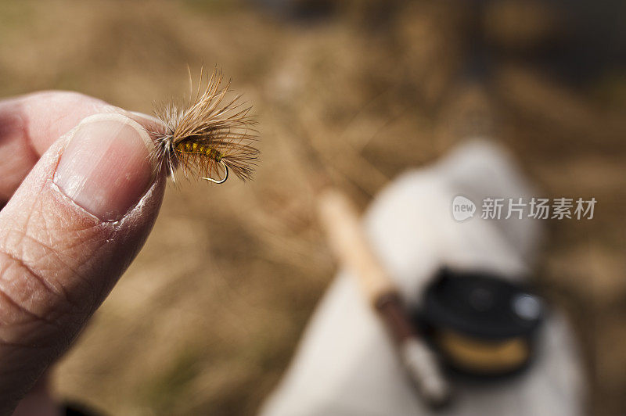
Estimate the reel spool at 480,322's real width, not how big it looks in the image.
A. 0.080 m
B. 0.523 m
C. 0.150 m
D. 0.280 m
A
